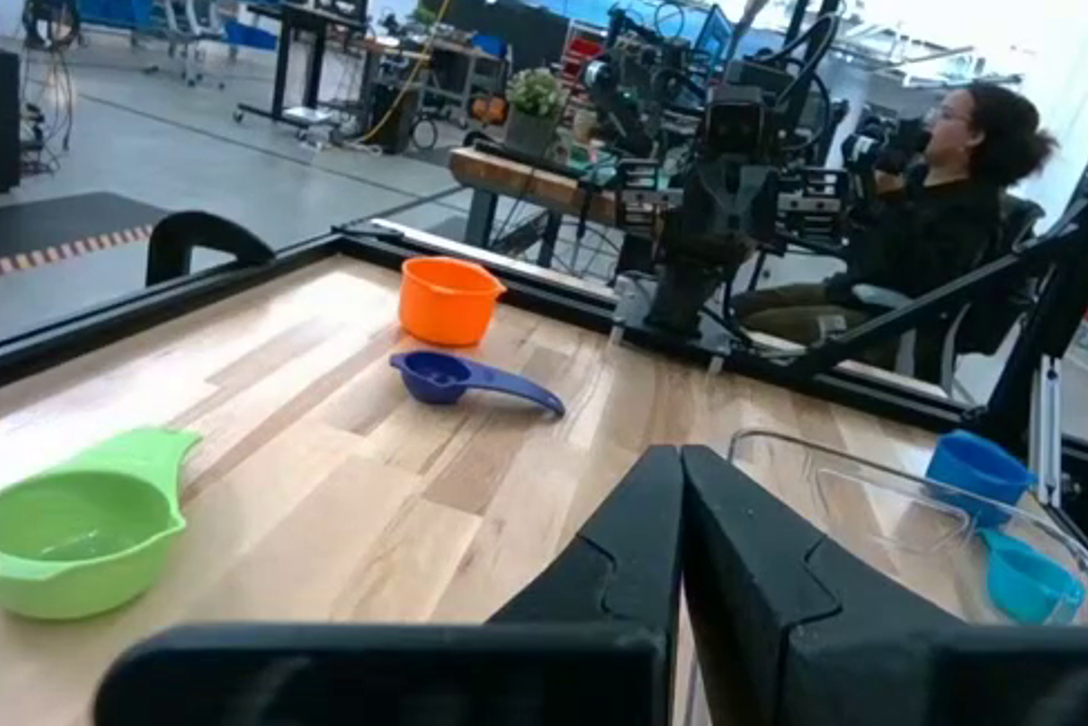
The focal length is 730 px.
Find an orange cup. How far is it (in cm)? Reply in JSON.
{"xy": [452, 291], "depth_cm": 60.4}
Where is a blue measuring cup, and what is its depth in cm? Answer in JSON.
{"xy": [443, 374], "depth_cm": 54.1}
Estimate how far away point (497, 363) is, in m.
0.626
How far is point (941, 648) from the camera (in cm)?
3.7
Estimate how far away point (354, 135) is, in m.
5.443
